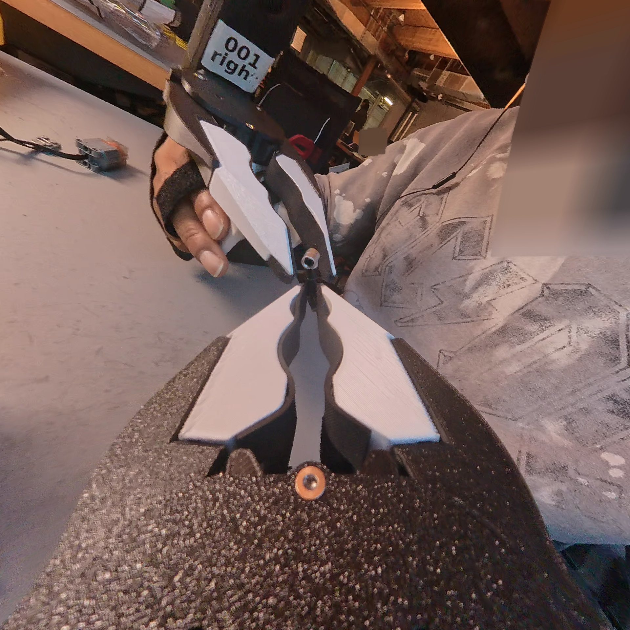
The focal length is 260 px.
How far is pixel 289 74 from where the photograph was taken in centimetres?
115.3

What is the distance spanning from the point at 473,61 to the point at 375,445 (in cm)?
550.2

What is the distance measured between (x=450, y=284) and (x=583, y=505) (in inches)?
6.56

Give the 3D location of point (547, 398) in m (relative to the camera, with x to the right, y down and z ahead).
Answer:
(0.157, 0.056, 0.178)

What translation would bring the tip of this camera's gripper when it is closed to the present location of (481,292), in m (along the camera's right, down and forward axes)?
(0.138, -0.004, 0.067)

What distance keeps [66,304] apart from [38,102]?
35.8 centimetres

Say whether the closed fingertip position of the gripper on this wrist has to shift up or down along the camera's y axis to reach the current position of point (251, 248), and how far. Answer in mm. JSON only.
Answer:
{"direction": "up", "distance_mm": 67}

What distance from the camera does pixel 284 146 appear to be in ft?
0.652

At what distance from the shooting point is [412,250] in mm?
271

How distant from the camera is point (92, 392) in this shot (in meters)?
0.149

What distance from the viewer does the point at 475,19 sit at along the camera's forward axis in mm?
3287

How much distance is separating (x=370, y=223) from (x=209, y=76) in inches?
10.42

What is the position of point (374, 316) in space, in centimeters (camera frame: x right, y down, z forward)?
(6.5, 0.1, 28.6)

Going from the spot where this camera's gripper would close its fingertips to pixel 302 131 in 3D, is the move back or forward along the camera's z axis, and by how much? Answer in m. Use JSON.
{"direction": "forward", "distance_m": 1.058}

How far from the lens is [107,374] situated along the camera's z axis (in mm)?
160

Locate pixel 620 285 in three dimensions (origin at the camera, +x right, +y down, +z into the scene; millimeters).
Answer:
(196, -19, 169)

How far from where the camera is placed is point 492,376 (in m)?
0.200

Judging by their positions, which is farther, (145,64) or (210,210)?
(145,64)

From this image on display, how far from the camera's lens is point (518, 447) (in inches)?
7.09

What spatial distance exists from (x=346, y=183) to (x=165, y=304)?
305 mm

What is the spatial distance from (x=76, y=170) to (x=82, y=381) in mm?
262

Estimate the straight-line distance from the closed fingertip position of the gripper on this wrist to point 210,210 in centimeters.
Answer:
7.6

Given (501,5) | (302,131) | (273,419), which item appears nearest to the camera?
(273,419)

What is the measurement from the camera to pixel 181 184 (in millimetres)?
153

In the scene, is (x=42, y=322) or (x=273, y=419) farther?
(x=42, y=322)

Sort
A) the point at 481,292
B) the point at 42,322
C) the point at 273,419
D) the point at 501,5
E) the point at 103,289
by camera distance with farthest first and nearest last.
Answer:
the point at 501,5, the point at 481,292, the point at 103,289, the point at 42,322, the point at 273,419
